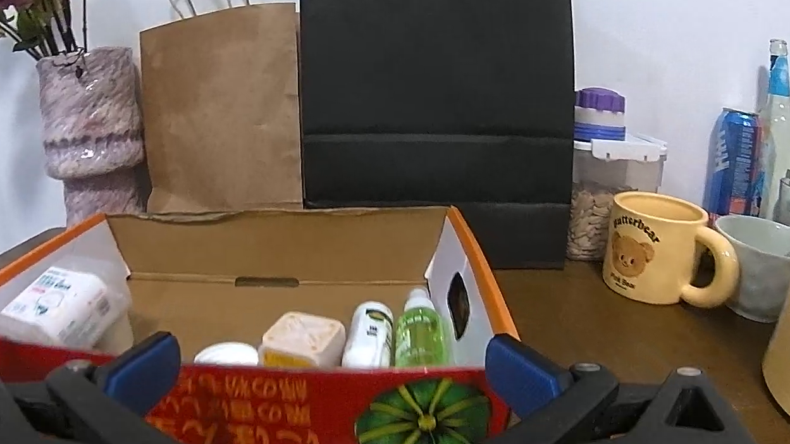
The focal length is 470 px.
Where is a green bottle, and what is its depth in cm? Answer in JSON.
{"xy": [422, 336], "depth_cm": 27.9}
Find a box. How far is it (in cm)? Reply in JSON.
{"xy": [208, 278], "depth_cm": 44.0}
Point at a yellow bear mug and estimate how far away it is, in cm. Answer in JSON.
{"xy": [658, 236], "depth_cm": 33.0}
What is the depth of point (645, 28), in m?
0.447
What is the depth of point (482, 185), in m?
0.429
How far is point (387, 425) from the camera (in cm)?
19.3
